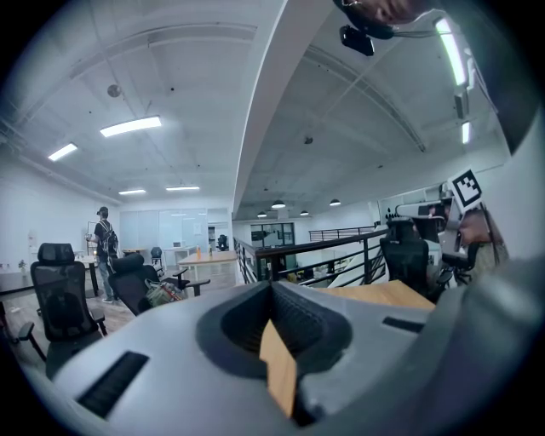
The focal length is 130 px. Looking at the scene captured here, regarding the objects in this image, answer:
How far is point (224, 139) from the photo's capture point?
115.36 inches

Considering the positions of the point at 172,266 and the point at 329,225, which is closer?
the point at 172,266

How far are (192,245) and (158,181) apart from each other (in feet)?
9.730

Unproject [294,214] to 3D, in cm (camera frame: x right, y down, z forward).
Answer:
(113.5, -20.2, 645.7)

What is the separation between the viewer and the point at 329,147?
11.081ft

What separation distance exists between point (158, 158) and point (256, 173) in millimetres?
3307

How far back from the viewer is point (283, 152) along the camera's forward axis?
11.562ft

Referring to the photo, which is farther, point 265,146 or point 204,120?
point 265,146

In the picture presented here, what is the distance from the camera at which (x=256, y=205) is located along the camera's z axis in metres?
6.291

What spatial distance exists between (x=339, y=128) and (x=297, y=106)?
1290mm

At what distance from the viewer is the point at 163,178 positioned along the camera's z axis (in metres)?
3.989

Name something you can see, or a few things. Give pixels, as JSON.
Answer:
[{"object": "tabletop", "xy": [383, 294]}]

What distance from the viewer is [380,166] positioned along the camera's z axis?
13.943 feet

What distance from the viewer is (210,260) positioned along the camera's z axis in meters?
1.970

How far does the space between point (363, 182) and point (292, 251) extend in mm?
5947

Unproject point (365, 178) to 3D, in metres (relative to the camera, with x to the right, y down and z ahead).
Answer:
(4.261, -1.810, 4.938)

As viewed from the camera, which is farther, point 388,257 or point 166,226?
point 166,226

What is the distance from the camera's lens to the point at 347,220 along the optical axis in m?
5.795
